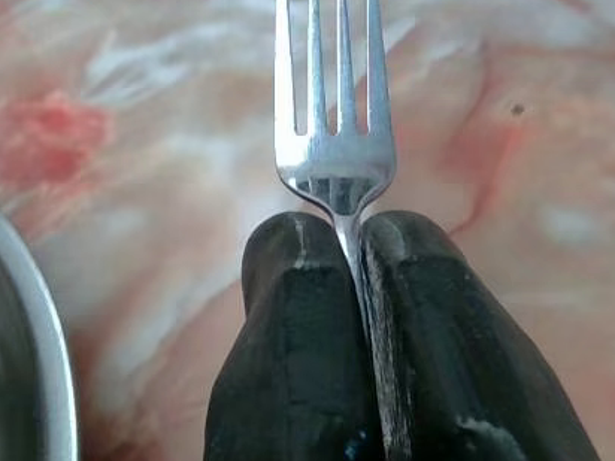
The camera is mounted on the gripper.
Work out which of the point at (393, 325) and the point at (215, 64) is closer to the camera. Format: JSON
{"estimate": "point at (393, 325)"}

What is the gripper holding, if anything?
A metal fork

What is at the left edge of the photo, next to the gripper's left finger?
A curved, shiny metallic rim

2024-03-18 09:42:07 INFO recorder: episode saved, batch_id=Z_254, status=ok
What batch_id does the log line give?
Z_254

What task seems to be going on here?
The gripper seems to be picking up or placing an eating utensil on a table.

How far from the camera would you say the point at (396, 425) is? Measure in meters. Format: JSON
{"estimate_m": 0.065}

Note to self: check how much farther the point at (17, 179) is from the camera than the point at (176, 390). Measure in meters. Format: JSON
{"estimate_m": 0.049}

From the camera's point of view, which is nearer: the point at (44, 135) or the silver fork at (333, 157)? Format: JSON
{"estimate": "silver fork at (333, 157)"}

